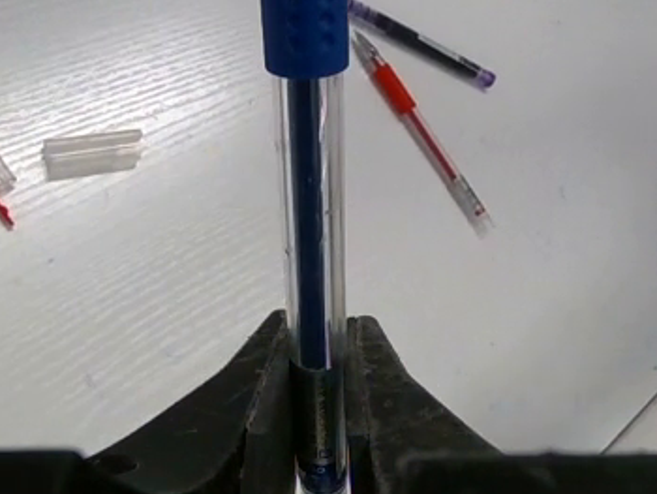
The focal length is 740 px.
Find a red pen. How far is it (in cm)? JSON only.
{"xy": [378, 68], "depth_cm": 40.7}
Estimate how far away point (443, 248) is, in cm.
40.7
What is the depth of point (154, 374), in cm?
31.4
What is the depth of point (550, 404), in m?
0.419
